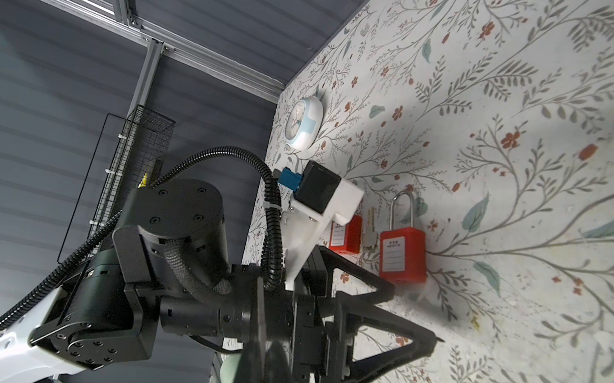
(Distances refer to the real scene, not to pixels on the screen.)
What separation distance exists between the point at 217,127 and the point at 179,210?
0.697m

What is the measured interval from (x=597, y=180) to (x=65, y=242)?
2.841ft

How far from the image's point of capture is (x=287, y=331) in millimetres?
213

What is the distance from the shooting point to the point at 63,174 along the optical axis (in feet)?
2.035

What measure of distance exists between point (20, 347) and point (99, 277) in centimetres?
7.7

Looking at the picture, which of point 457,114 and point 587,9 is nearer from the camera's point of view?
point 587,9

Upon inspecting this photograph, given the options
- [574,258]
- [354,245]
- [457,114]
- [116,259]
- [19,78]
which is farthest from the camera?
[19,78]

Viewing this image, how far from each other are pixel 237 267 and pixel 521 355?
201 mm

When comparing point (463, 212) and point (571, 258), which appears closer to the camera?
point (571, 258)

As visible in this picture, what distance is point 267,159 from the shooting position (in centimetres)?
80.4

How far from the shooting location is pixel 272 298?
8.46 inches

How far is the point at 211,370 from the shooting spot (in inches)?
29.43

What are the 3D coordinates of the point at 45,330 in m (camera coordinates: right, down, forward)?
(-0.194, 0.097, 0.185)

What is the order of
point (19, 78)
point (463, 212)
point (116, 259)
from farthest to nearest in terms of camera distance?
point (19, 78), point (463, 212), point (116, 259)

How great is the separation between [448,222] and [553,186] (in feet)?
0.246

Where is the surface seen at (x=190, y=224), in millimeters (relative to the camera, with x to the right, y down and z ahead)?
(-73, 19, 169)

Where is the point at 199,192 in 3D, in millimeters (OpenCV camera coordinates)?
(-76, 1, 193)

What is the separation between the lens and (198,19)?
685mm

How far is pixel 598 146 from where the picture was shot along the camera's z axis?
20.4 centimetres

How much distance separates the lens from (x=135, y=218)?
16.5 cm

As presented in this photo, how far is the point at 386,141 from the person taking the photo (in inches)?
14.90

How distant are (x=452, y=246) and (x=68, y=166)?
0.799 metres

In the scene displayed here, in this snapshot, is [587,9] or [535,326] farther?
[587,9]
